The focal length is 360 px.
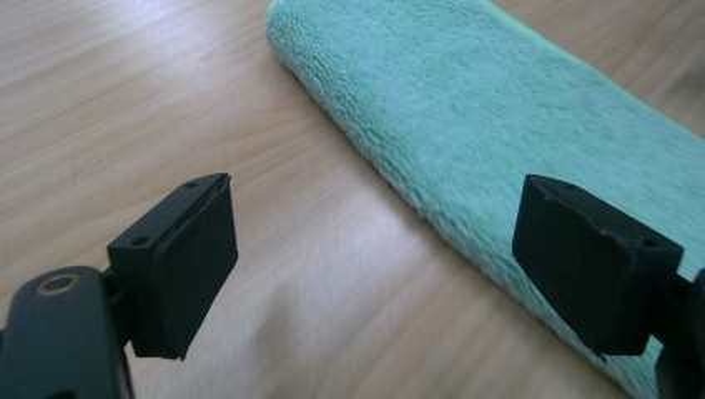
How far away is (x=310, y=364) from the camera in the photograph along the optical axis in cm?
12.5

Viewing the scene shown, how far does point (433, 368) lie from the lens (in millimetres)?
125

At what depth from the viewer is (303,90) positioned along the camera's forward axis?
18.7cm

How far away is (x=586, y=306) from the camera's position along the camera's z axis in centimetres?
7.8

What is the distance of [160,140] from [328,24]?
10.4 centimetres

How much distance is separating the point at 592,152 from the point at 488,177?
5.5 cm

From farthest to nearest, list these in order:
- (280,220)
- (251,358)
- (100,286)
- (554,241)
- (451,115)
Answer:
(451,115), (280,220), (251,358), (554,241), (100,286)

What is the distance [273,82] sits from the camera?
190 millimetres

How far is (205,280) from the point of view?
0.08m

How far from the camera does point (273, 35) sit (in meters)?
0.19

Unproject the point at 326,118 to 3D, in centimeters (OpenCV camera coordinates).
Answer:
(-1.3, -4.0, 17.8)

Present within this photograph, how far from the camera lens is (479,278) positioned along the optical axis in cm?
14.1

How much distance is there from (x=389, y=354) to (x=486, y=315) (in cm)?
3.9

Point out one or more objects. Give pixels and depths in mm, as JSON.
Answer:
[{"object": "towel", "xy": [507, 117], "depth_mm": 176}]

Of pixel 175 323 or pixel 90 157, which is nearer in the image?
pixel 175 323

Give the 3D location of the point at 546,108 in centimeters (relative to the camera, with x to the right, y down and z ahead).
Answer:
(9.6, -4.5, 17.9)

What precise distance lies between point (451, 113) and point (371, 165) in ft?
0.16

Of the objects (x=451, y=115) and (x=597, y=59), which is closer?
(x=451, y=115)
